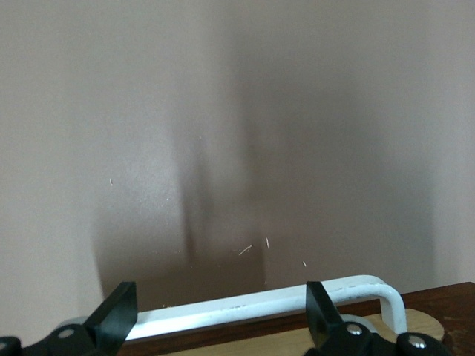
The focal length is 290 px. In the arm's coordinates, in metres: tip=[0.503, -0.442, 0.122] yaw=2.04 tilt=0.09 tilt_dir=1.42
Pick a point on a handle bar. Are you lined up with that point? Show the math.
Handle bar: pixel (252, 304)
Going straight down, the gripper lands at: (221, 289)
Error right in the picture ≈ 0.016 m
Error up in the picture ≈ -0.002 m
Picture right, in the arm's axes = (cos(yaw), sin(yaw)) = (cos(2.04), sin(2.04)) = (-0.452, 0.892)
Picture up, in the arm's axes = (-sin(yaw), cos(yaw)) = (-0.892, -0.452)
Move = error right · picture right + error up · picture up = 0.016 · (-0.452, 0.892) + (-0.002) · (-0.892, -0.452) = (-0.005, 0.015) m
New position = tip + move = (0.503, -0.442) + (-0.005, 0.015) = (0.498, -0.427) m
Length of the move = √((-0.005)² + 0.015²) = 0.016 m
Lined up (within 0.02 m)? 0.016 < 0.02, so yes
